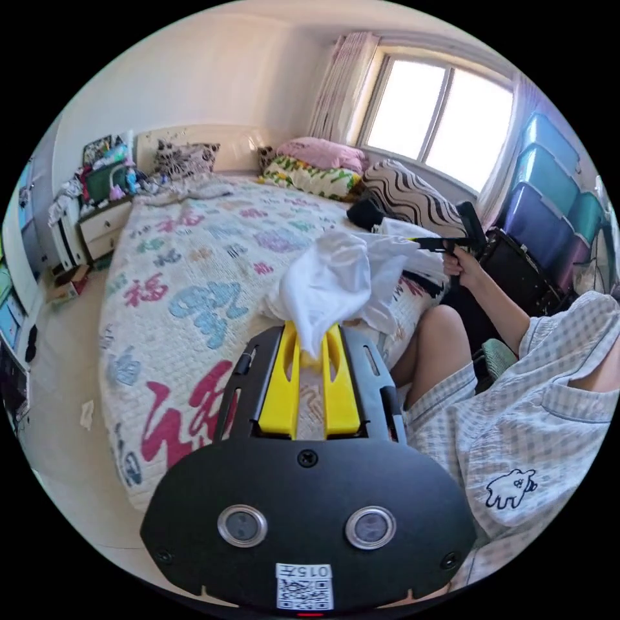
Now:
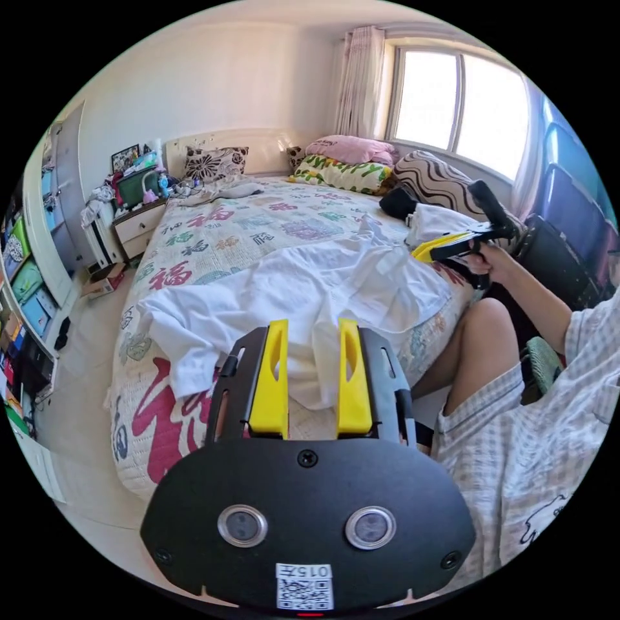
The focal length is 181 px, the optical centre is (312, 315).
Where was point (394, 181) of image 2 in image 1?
[362, 189]
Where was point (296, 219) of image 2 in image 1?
[267, 228]
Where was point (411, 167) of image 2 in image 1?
[379, 176]
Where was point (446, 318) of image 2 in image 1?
[405, 328]
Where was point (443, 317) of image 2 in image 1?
[403, 327]
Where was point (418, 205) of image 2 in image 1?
[384, 218]
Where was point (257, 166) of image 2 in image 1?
[226, 164]
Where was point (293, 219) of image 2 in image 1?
[264, 228]
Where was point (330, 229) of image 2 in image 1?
[300, 241]
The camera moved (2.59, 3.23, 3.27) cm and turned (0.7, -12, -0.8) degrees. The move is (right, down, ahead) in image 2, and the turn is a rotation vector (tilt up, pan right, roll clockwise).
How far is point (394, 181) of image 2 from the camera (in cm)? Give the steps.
Match in image 1: (362, 189)
Lens distortion: too large to triangulate
Estimated depth ≈ 109.8 cm
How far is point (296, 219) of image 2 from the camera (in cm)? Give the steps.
Match in image 1: (267, 228)
Lens distortion: too large to triangulate
Estimated depth ≈ 54.9 cm
